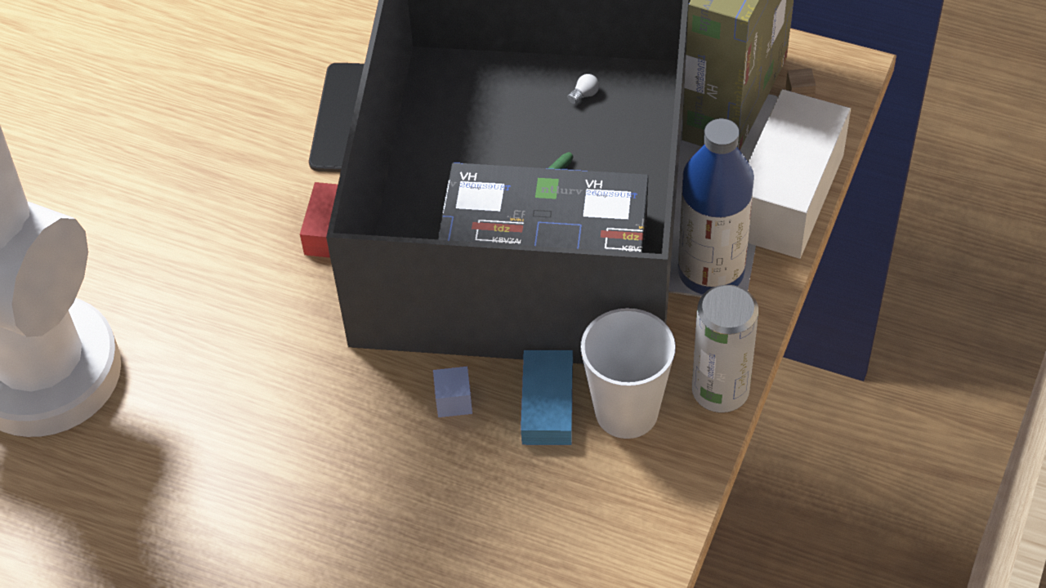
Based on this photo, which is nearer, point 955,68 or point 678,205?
point 678,205

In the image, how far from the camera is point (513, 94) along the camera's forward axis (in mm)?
1927

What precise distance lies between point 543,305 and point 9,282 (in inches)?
18.34

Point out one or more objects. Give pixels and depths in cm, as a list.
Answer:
- block (547, 398): 167.2 cm

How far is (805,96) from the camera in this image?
71.37 inches

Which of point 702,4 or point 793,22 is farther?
point 793,22

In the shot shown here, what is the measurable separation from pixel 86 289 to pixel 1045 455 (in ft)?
3.066

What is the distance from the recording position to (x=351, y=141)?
5.488 ft

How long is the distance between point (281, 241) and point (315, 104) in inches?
7.23

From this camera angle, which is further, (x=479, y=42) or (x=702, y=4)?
(x=479, y=42)

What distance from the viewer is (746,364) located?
1.630 meters

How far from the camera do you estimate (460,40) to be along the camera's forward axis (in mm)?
1957

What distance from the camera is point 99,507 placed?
164.9cm

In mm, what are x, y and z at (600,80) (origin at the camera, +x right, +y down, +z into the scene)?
(82, -226, 1934)

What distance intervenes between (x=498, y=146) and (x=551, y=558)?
47.8cm

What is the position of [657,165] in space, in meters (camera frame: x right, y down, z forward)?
(0.137, -0.131, 1.861)

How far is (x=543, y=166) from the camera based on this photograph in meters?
1.866

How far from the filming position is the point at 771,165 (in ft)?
5.780
